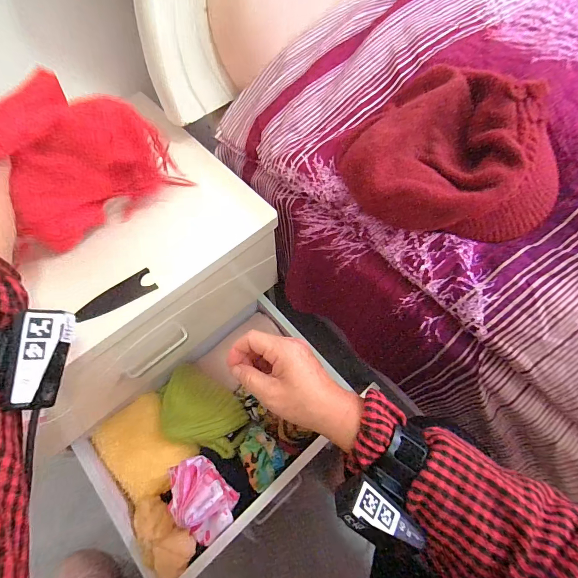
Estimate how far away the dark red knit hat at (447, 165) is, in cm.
37.6
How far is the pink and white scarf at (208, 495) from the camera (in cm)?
48.7
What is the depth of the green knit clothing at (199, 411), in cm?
58.3
